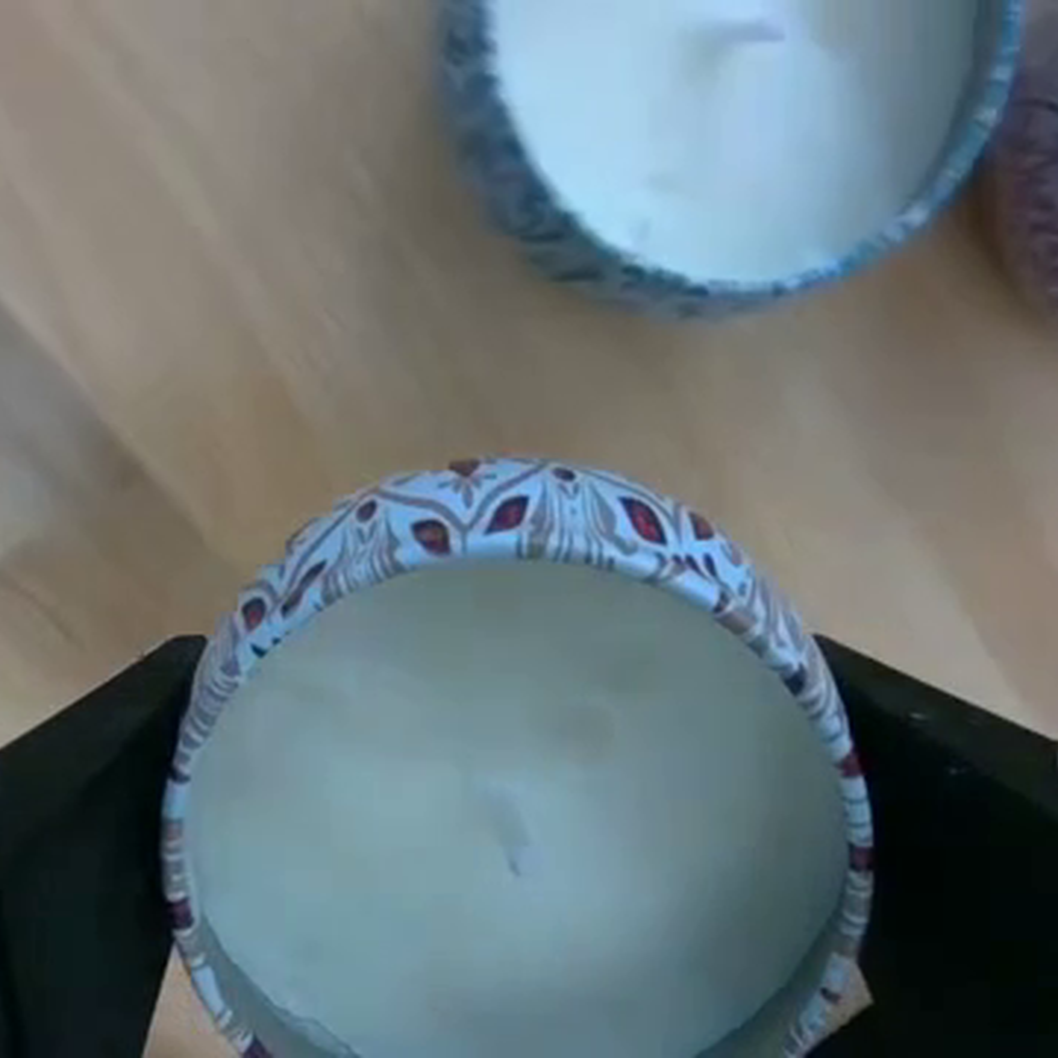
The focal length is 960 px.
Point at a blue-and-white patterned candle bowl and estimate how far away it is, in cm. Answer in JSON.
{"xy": [715, 145], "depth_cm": 11.1}
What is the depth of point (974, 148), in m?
0.103
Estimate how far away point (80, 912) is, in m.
0.071
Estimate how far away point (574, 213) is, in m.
0.101
